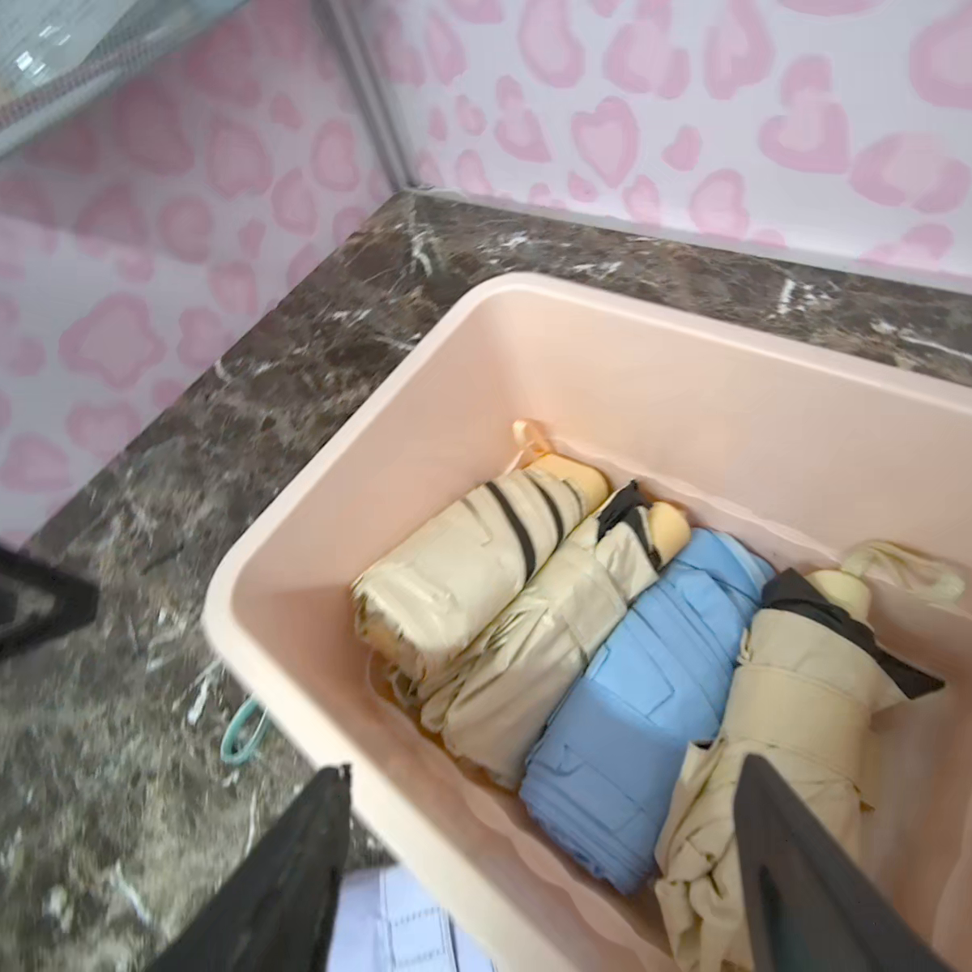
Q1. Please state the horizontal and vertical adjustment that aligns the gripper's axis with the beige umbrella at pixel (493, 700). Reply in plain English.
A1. Go 0.6 in to the left and 4.2 in down.

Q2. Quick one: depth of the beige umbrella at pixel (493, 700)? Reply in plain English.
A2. About 9.9 in.

